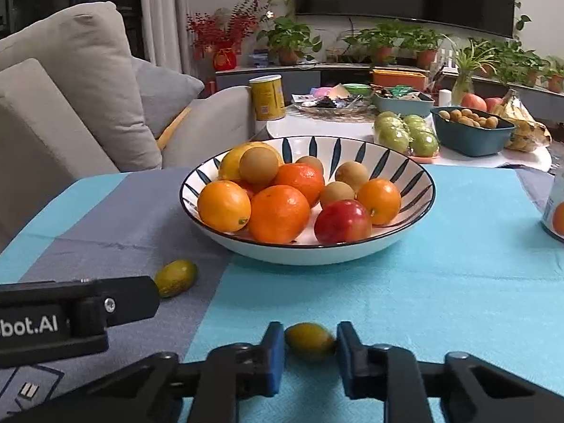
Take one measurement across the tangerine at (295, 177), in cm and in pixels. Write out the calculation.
Real size ≈ 3.5 cm
Endpoints: (279, 167), (320, 193)
Apparent size = √((320 - 279)² + (193 - 167)²) = 49 px
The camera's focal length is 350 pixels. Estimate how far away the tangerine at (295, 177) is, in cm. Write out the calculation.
Depth = focal length · real size / apparent size = 350 · 3.5 / 49 = 25.0 cm
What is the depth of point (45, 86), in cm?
33.6
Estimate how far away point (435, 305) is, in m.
0.192
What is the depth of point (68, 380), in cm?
14.3
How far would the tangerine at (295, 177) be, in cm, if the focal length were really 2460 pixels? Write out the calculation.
Depth = focal length · real size / apparent size = 2460 · 3.5 / 49 = 175.7 cm
